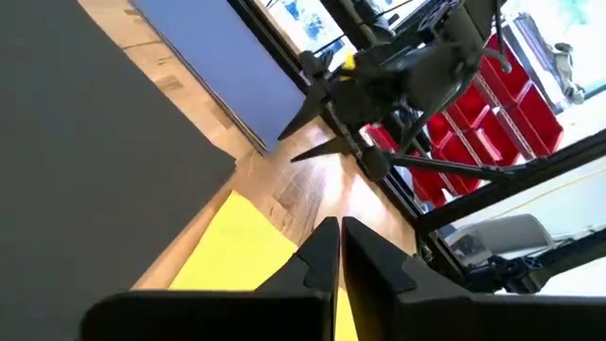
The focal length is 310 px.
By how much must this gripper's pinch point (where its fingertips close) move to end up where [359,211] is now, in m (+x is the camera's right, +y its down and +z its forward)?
(0.085, 0.048, 0.440)

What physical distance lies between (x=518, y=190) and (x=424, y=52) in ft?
1.492

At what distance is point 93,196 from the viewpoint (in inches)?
8.71

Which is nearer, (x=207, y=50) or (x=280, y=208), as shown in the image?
(x=280, y=208)

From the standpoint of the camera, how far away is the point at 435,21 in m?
0.355

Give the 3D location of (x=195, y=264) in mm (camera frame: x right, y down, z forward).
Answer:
(-93, 77, 258)

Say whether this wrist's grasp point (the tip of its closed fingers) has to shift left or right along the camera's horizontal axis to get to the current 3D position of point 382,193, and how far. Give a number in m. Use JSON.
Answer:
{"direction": "right", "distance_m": 0.160}

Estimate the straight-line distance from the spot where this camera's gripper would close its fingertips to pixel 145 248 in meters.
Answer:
0.183

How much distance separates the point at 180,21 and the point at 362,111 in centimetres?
28.7

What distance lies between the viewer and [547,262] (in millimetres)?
719

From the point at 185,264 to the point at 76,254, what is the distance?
77 millimetres

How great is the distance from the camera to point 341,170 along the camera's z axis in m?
0.579

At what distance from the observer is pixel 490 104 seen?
8.000 ft

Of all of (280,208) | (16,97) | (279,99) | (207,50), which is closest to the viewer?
(16,97)

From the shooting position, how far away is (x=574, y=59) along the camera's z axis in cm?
219.9

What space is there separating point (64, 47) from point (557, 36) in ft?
10.172

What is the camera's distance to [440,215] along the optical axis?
0.687 metres

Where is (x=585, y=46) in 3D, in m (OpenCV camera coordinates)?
(2.203, -1.002, 2.393)

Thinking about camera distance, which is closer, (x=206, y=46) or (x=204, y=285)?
(x=204, y=285)

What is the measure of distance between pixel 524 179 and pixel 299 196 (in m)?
0.470

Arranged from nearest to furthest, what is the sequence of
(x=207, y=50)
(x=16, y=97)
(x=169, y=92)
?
(x=16, y=97), (x=169, y=92), (x=207, y=50)

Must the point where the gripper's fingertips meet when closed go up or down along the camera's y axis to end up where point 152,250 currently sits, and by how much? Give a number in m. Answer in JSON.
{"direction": "down", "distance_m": 0.040}

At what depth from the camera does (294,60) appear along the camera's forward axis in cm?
63.3

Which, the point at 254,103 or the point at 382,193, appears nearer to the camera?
the point at 254,103

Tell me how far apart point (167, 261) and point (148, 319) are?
23.2 centimetres

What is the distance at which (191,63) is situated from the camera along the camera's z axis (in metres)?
0.392

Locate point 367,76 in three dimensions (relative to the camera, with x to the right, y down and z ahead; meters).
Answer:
(0.074, -0.117, 0.366)
